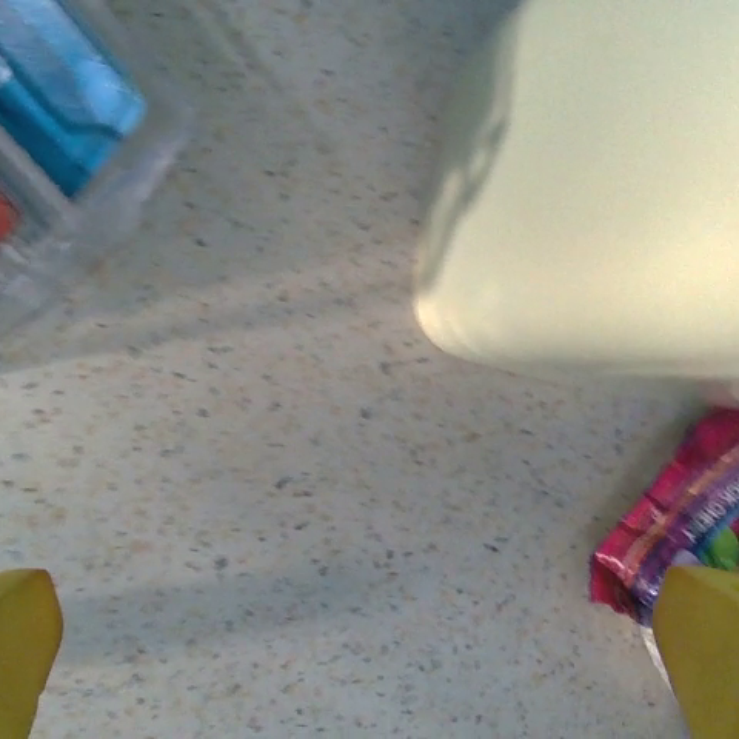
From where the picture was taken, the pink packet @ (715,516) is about 224 mm away.
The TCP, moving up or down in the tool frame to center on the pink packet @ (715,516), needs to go 75 mm down.
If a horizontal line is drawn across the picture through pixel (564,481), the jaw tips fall below it.
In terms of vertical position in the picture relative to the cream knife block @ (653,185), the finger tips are further down.
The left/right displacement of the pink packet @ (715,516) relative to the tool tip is 136 mm right.
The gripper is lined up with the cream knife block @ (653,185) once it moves 59 mm right and 54 mm up.
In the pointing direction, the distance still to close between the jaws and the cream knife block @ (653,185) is 55 mm.
